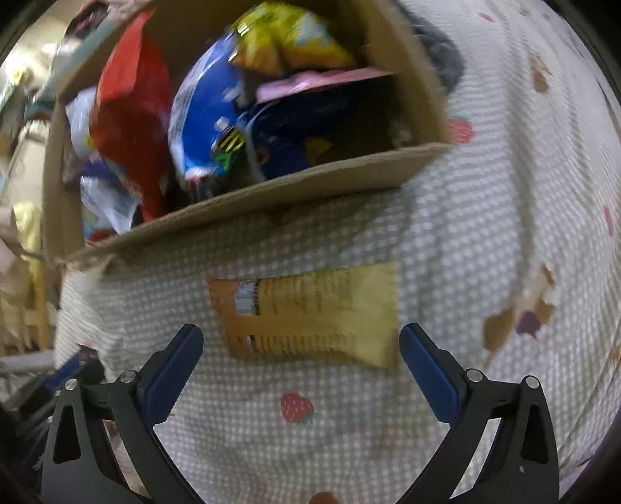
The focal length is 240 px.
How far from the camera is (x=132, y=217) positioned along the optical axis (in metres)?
0.118

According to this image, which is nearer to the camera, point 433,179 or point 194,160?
point 194,160

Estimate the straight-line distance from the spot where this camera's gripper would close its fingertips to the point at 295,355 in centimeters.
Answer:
2.3

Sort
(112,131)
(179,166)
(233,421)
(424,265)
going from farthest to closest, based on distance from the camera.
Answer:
(233,421) → (424,265) → (179,166) → (112,131)

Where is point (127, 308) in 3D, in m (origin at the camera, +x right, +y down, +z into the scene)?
(-0.154, 0.045, 0.170)

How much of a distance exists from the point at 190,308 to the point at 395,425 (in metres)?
0.152

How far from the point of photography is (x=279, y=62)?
108 millimetres

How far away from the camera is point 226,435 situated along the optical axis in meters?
0.139

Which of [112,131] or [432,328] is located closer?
[112,131]

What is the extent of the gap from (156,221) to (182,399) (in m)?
0.158

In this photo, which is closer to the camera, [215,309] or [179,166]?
[179,166]

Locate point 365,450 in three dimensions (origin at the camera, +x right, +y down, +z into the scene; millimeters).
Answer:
(40, 119, 108)

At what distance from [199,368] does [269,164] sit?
15.0cm

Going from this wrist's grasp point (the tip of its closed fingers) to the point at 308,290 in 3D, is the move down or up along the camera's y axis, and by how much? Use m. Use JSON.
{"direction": "up", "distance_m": 0.020}

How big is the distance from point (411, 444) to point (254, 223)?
0.168m

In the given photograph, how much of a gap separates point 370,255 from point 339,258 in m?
0.016

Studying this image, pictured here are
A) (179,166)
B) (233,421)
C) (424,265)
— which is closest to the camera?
(179,166)

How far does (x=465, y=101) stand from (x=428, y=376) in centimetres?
17.4

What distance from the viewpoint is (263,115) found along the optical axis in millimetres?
111

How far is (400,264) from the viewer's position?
11.6 centimetres

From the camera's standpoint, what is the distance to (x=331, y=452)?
115 millimetres

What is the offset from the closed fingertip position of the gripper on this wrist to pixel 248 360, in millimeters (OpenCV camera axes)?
(-35, 31, 14)

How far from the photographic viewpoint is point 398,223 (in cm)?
12.0

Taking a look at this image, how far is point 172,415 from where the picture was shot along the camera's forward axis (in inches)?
6.13

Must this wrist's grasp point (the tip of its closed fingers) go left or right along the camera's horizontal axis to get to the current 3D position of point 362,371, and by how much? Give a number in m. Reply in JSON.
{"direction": "right", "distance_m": 0.034}

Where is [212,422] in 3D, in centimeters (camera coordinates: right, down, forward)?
(-6.8, 12.8, 14.4)

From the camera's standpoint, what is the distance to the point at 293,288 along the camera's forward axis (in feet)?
0.402
